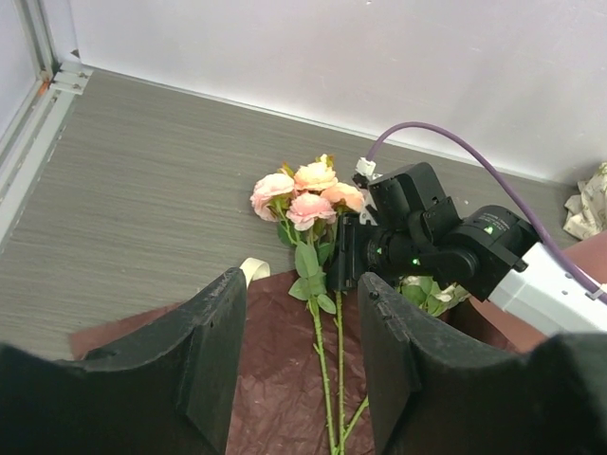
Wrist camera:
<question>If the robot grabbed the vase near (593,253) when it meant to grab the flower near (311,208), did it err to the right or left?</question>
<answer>Right</answer>
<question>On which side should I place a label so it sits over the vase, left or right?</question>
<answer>Right</answer>
